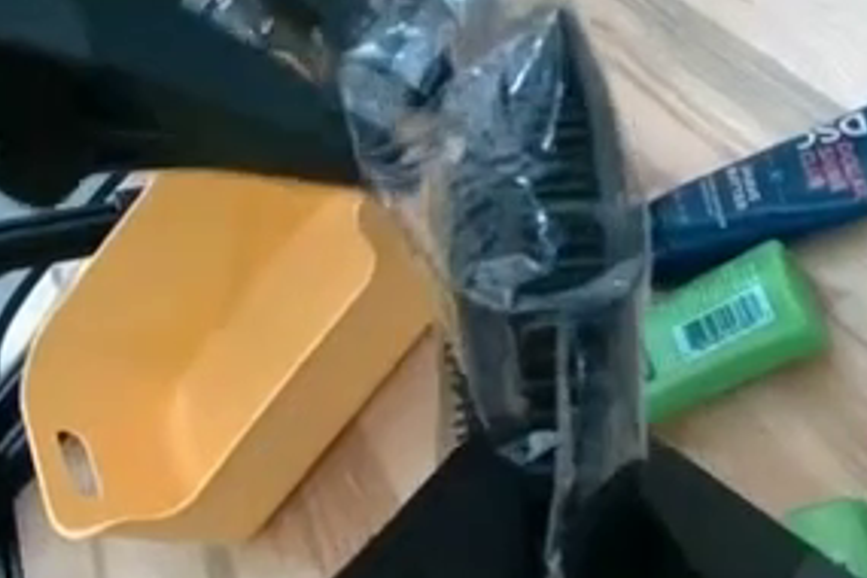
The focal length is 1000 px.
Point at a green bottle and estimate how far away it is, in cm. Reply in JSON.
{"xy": [743, 323], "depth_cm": 30.2}
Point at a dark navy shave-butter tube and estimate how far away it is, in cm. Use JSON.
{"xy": [850, 168], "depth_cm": 31.7}
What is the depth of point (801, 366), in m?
0.31
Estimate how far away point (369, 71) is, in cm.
10.2
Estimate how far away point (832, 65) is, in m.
0.35
